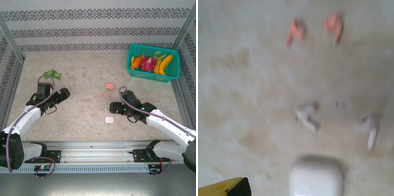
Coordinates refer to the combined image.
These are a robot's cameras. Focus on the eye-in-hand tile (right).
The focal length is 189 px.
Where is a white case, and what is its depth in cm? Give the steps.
Location: (316, 183)
Endpoints: (289, 180), (342, 189)
Apparent span = √((342 − 289)² + (189 − 180)²) = 54 px
True span ≈ 5.8 cm
Distance = focal length × true span / apparent span = 189 × 5.8 / 54 = 20.3 cm
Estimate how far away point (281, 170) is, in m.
0.23
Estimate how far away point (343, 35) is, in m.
0.22
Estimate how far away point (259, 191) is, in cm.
23.5
